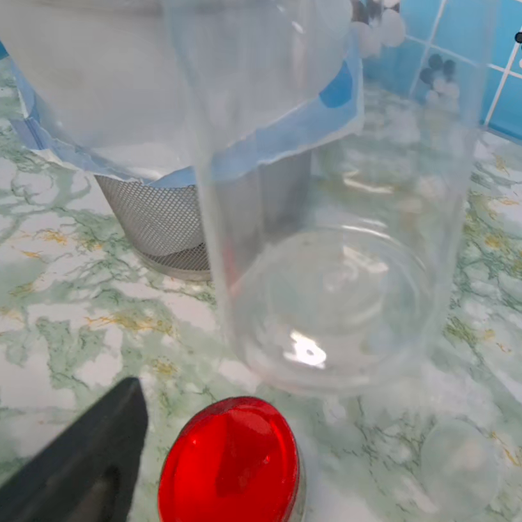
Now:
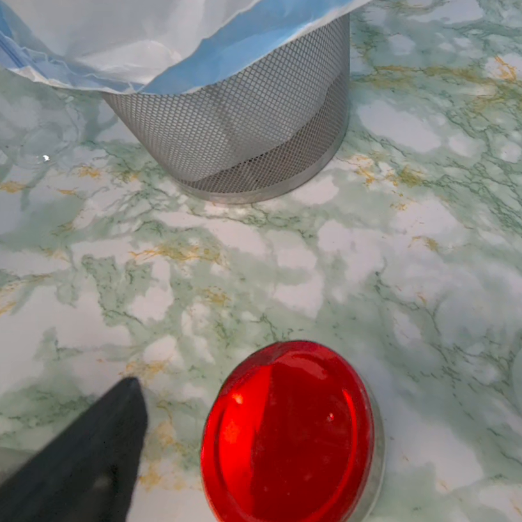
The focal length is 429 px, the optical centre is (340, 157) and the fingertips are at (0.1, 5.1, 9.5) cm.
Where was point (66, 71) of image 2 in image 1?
[85, 160]
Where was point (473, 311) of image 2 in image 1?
[393, 396]
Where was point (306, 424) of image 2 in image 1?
[247, 470]
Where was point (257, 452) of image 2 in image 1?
[206, 486]
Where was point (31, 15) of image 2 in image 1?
[67, 114]
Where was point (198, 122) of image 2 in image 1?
[179, 209]
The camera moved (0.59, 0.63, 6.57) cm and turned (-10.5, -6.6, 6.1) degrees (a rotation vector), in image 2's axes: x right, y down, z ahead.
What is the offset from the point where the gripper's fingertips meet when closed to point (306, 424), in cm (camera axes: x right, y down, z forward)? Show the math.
Match in image 1: (247, 470)
Lens distortion: small, but non-square pixels can throw off triangulation
Depth ≈ 15.6 cm
Right of the camera ≈ -1.3 cm
Down from the camera ≈ 9.1 cm
From the fingertips = (right, down, depth) − fingertips = (-1.3, 9.1, 15.6) − (0.1, 5.1, 9.5) = (-1.4, 4.0, 6.1) cm
Between the fingers? no
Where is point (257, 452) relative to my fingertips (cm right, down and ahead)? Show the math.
Match in image 1: (206, 486)
Lens distortion: small
Corrected for the turn = (206, 486) rotated by (10.5, 6.6, -6.1) degrees = (297, 378)
Parallax in y = 378 − 452 = -74 px
Pixels from centre = 378 − 157 = 221 px
Depth = (focal length × move down − pixels from centre × move ahead) / parallax = (429 × 0.63 − 221 × 6.57) / (-74) = (270.27 − 1451.97) / (-74) = -1181.7 / (-74) = 16.0 cm
Right of the camera ≈ -3.1 cm
Down from the camera ≈ 10.3 cm
From the fingertips = (right, down, depth) − fingertips = (-3.1, 10.3, 16.0) − (0.1, 5.1, 9.5) = (-3.2, 5.2, 6.5) cm
Between the fingers? no
